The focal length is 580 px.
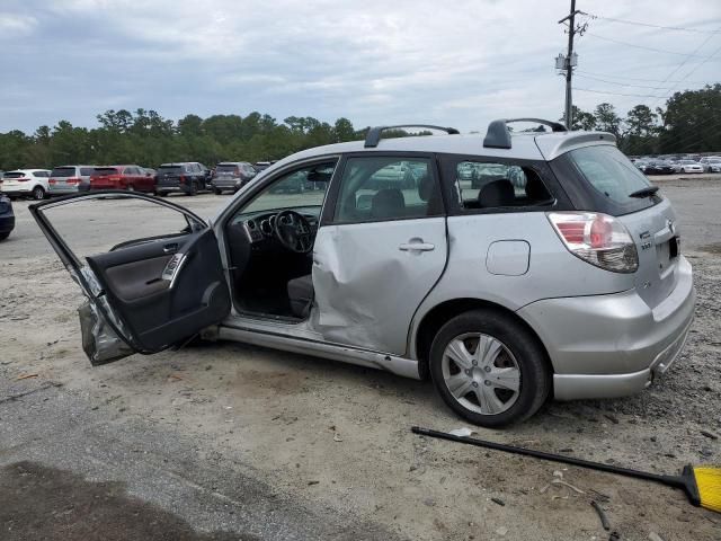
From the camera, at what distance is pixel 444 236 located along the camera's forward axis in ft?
10.7

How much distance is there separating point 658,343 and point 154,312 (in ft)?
9.87

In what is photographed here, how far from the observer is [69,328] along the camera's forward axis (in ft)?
18.8

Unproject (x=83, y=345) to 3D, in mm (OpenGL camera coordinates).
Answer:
(-1864, -505, -3939)

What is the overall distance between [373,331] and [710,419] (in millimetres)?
1993

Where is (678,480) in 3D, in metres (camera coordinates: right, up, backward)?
(1.49, -0.98, -2.73)

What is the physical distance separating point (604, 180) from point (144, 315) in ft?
9.55

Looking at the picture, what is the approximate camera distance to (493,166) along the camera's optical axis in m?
3.25

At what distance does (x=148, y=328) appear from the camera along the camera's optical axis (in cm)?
381

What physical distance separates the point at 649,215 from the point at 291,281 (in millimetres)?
2506

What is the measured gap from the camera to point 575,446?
3.14 m

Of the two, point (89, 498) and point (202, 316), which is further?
point (202, 316)

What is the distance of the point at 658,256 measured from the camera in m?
3.19

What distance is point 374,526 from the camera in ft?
8.39

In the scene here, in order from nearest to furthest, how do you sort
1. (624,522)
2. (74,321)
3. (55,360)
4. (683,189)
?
(624,522)
(55,360)
(74,321)
(683,189)

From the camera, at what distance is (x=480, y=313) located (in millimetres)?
3166

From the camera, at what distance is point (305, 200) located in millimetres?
5035

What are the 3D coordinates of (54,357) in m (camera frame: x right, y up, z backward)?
(-2.55, -0.73, -4.88)

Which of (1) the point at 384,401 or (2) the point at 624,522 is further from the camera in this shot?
(1) the point at 384,401

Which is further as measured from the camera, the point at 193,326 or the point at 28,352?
the point at 28,352

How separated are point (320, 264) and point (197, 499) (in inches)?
62.8

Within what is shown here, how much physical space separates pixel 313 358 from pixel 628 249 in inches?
98.0

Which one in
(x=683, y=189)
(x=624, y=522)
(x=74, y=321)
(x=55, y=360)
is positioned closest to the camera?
(x=624, y=522)
